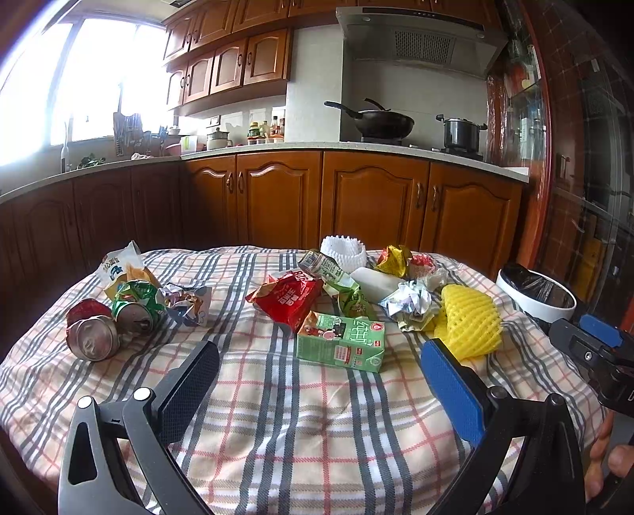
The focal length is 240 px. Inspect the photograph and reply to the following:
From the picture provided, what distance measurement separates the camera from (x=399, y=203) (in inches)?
37.74

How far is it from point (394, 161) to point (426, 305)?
0.82 metres

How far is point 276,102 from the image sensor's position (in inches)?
55.82

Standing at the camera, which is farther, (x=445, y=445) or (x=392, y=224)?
(x=392, y=224)

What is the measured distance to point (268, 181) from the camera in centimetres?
109.2

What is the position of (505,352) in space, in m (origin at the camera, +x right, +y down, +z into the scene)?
(0.229, 0.101, 0.228)

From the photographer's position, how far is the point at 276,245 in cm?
120.4

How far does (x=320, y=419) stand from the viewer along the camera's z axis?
17.3 centimetres

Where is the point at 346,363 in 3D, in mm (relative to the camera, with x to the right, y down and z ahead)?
(25, 92, 231)

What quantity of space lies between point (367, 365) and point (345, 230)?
89.6cm

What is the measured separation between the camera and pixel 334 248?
0.43 m

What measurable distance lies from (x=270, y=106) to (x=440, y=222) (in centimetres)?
139.0

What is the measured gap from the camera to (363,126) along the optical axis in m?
1.05

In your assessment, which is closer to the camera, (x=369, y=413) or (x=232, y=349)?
(x=369, y=413)

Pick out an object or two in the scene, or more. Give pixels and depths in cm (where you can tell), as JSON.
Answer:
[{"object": "red snack bag", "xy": [287, 295], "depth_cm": 30.1}, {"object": "yellow foam net", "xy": [470, 321]}, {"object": "green carton", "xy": [341, 342], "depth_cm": 22.3}, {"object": "plaid-covered table", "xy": [309, 428], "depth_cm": 16.3}, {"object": "white foam cup", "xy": [343, 252], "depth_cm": 43.2}]

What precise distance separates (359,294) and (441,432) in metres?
0.19

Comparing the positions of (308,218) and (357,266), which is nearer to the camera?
(357,266)

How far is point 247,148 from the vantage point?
105.0 centimetres
